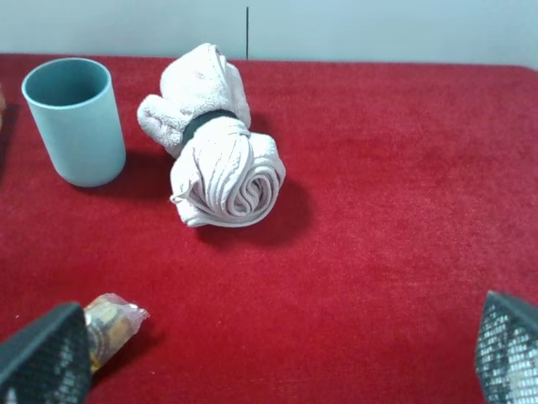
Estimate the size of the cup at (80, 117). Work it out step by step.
True size ≈ 12.0 cm
Opposite edges: (56, 59), (107, 182)
Size in the image = sqrt((107 - 56)^2 + (182 - 59)^2) = 133 px
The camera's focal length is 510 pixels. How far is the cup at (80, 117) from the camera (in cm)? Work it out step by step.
Depth = focal length * true size / size in the image = 510 * 12.0 / 133 = 46.0 cm
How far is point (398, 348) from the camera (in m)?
0.42
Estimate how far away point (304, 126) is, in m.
0.58
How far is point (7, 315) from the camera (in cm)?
41.6
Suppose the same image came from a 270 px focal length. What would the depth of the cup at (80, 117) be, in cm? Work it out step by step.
Depth = focal length * true size / size in the image = 270 * 12.0 / 133 = 24.4 cm
